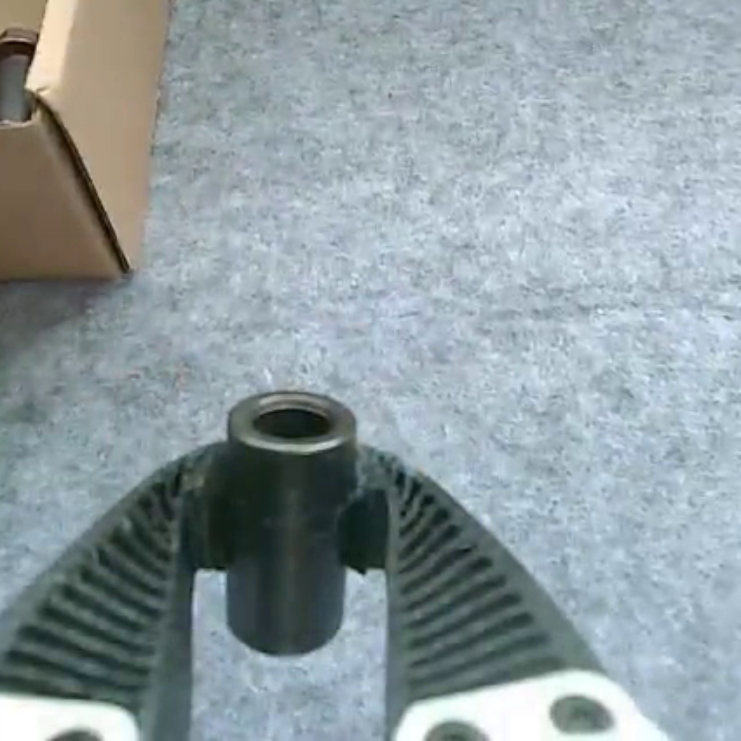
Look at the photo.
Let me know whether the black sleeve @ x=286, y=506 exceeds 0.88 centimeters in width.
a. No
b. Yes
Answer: b
